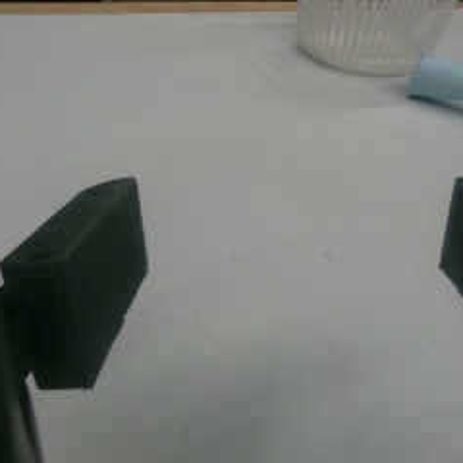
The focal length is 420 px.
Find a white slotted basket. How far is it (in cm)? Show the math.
Pixel: (369, 35)
Opposite edges: (298, 37), (438, 37)
Size in the image = 438 − 298 = 140 px
True size ≈ 11.6 cm
Distance from the camera = focal length × true size ÷ size in the image = 420 × 11.6 ÷ 140 = 34.8 cm
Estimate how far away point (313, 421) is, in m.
0.129
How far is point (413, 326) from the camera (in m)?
0.162
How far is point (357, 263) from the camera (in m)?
0.183
